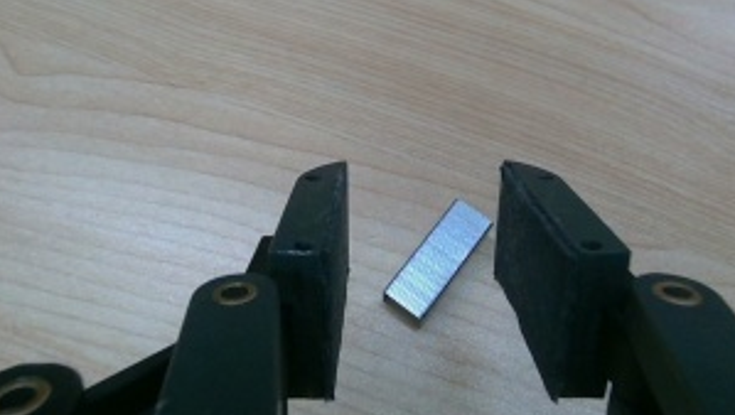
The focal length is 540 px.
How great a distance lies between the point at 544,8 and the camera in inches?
7.68

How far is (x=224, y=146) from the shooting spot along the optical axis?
0.173m

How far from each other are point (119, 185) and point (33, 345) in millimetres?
50

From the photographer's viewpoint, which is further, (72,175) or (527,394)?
(72,175)

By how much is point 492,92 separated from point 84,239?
13.8cm

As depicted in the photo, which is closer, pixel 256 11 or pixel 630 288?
pixel 630 288

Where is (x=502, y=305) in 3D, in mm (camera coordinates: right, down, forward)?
(38, 27, 151)

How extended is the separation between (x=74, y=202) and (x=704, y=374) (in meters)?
0.168

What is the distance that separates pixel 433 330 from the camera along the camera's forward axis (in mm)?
149

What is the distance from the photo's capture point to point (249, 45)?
19.0 centimetres

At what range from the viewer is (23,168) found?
0.563ft

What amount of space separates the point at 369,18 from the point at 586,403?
144mm

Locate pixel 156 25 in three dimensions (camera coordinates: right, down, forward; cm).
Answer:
(-7.8, -6.7, 19.5)

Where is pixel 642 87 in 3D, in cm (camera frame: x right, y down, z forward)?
(9.6, -4.2, 18.0)

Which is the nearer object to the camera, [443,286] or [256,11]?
[443,286]

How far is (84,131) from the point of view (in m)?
0.177

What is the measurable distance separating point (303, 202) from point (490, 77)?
11.7cm

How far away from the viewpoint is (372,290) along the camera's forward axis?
0.504 ft

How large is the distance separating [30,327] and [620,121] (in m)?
0.189

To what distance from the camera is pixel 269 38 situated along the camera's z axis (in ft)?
0.627

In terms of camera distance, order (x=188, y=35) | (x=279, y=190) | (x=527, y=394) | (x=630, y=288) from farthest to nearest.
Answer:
(x=188, y=35) > (x=279, y=190) > (x=527, y=394) > (x=630, y=288)

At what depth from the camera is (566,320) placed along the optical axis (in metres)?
0.074

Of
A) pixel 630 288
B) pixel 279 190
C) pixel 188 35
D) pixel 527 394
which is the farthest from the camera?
pixel 188 35
